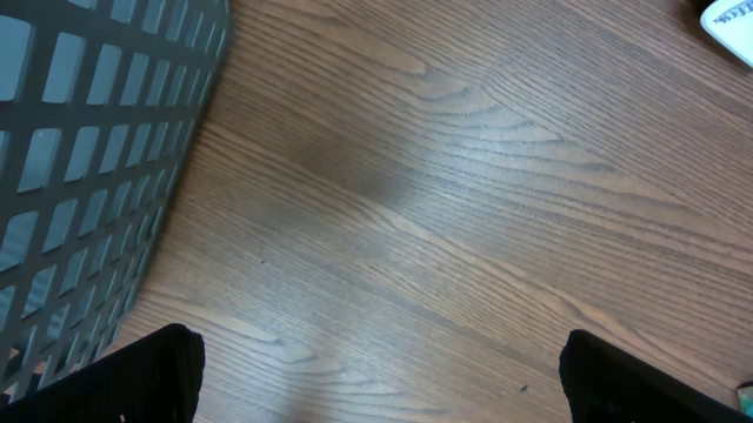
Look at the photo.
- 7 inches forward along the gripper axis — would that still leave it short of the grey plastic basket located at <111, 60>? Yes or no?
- no
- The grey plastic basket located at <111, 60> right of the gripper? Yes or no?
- no
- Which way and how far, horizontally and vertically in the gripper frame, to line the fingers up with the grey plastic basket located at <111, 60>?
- left by 4.4 inches, then up by 2.3 inches
